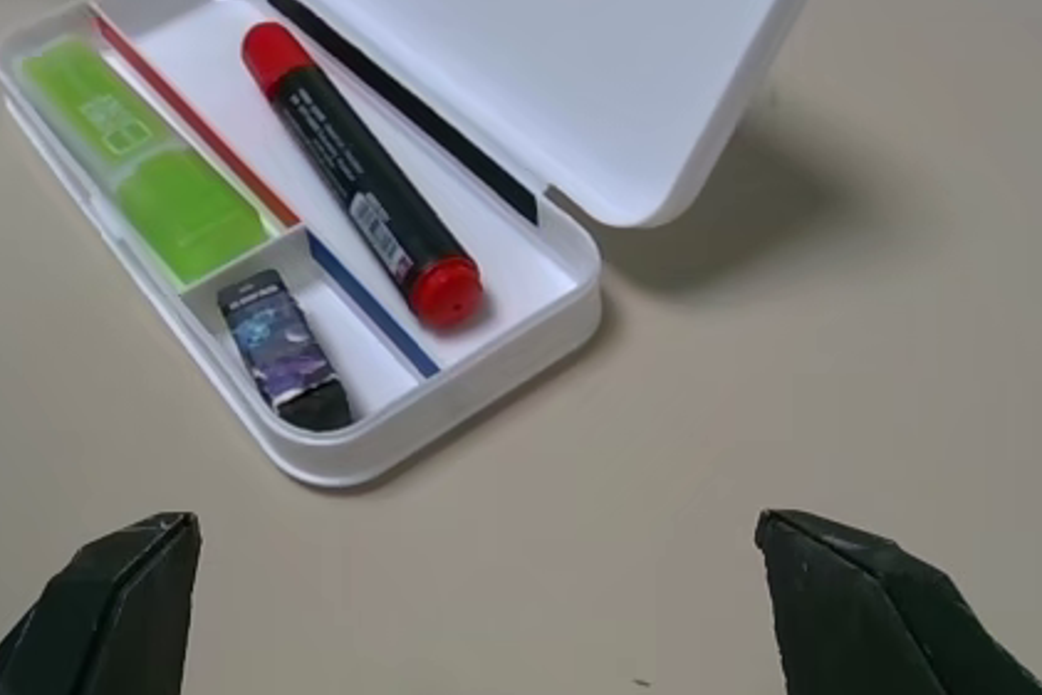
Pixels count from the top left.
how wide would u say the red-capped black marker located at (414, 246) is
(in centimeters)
1.6cm
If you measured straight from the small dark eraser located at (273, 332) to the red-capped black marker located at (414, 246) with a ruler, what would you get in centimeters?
3.8cm
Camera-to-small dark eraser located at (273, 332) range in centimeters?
21.6cm
